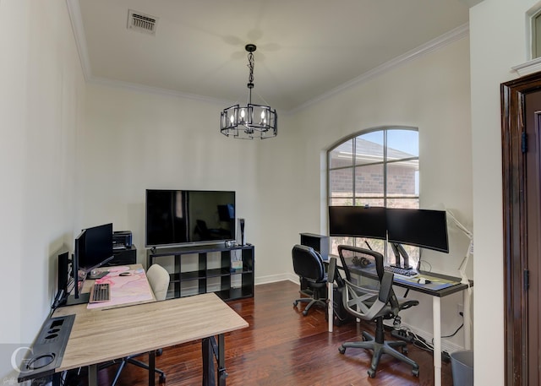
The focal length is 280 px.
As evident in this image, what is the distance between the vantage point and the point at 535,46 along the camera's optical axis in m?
1.63

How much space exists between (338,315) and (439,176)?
1.97 meters

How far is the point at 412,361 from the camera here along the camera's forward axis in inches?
97.3

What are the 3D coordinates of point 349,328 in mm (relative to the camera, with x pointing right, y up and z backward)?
(954, -1632, -3324)

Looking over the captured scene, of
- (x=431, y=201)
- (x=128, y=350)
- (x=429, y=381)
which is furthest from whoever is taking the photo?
(x=431, y=201)

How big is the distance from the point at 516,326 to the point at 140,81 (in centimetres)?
469

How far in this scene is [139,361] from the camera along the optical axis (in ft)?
8.76

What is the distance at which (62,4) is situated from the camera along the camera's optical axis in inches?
82.6

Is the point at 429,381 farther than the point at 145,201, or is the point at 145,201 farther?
the point at 145,201

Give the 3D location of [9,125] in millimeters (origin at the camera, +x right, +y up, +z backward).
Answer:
(-1079, 280, -1140)

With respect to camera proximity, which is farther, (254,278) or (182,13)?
(254,278)

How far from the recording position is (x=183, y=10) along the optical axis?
2.45 m

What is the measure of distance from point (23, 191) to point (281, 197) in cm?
418

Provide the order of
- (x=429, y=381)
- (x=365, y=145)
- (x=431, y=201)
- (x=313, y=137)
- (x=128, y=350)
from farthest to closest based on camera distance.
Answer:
(x=313, y=137), (x=365, y=145), (x=431, y=201), (x=429, y=381), (x=128, y=350)

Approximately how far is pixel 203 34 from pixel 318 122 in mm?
2414

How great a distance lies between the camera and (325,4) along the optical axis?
7.79ft

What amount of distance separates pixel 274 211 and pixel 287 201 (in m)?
0.33

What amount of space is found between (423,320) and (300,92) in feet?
11.5

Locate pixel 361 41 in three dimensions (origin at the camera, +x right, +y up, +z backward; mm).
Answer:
(969, 1613, -2936)

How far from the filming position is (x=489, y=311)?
5.84 feet

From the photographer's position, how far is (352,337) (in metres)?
3.09

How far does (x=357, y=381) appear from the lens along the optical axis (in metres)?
2.35

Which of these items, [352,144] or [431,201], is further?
[352,144]
